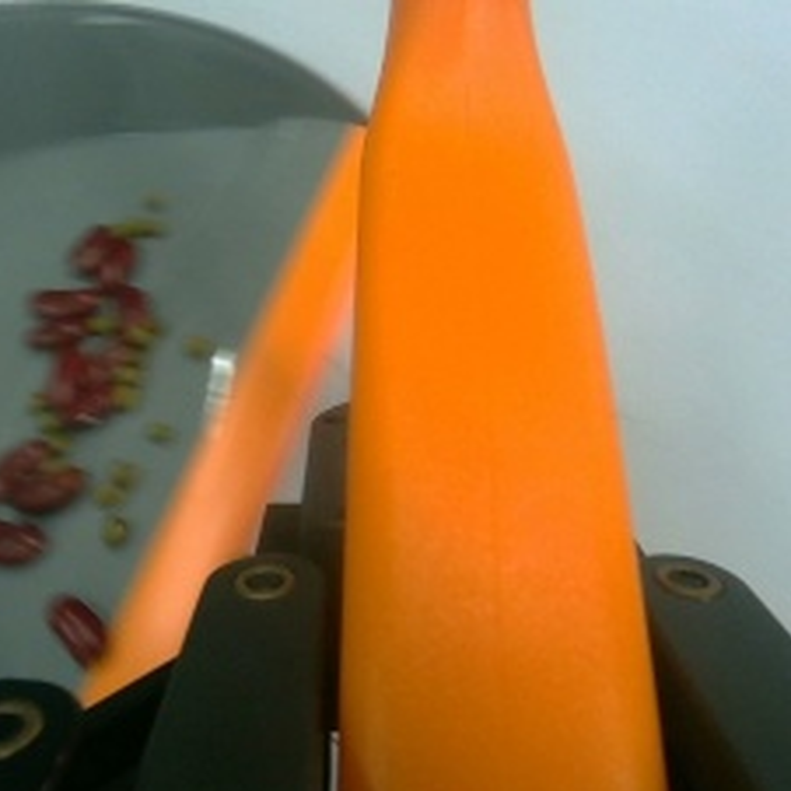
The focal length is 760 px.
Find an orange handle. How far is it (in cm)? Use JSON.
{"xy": [502, 708], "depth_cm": 6.2}
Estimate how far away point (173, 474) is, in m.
0.165
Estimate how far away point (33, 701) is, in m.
0.064
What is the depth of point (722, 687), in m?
0.062
